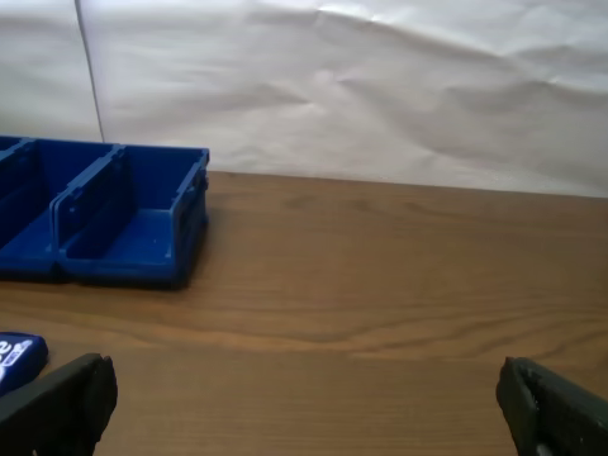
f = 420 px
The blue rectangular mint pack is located 10.4 in from the end effector's fingertips.
